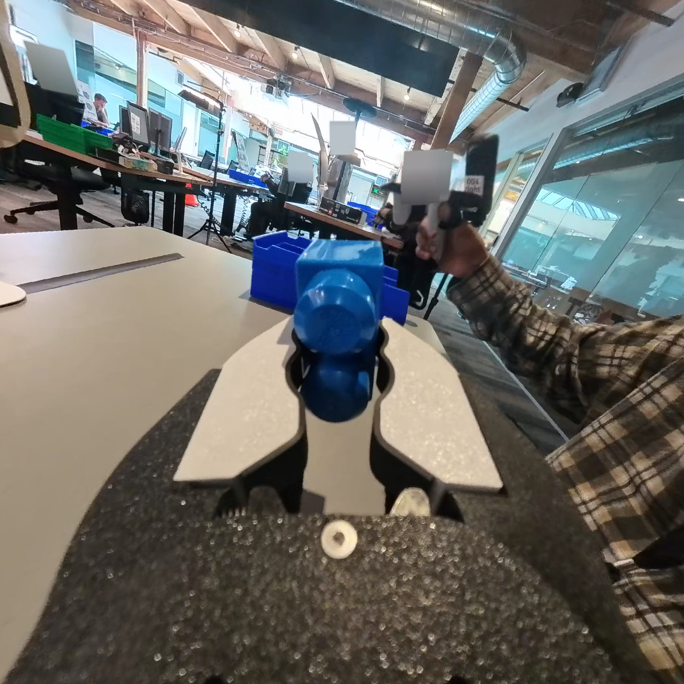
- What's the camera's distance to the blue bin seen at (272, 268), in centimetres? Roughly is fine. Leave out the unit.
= 49
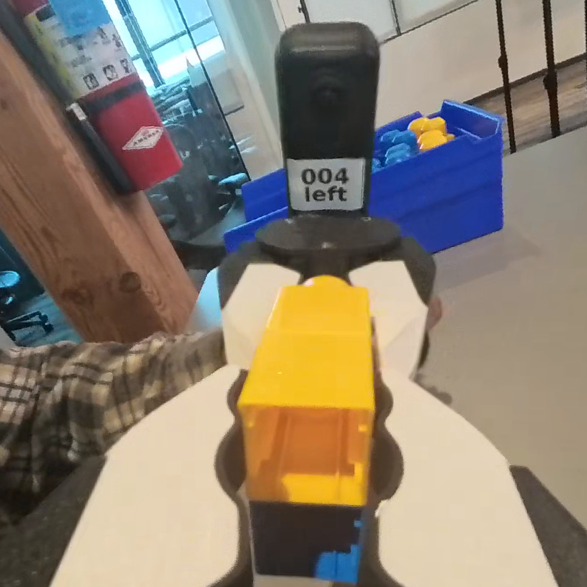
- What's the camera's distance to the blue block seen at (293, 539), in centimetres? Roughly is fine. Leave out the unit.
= 11
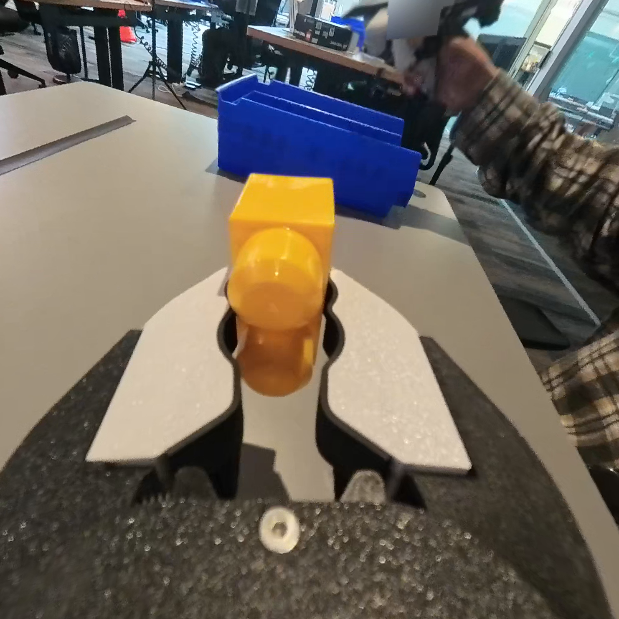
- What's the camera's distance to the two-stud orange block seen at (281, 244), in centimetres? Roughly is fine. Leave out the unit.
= 9
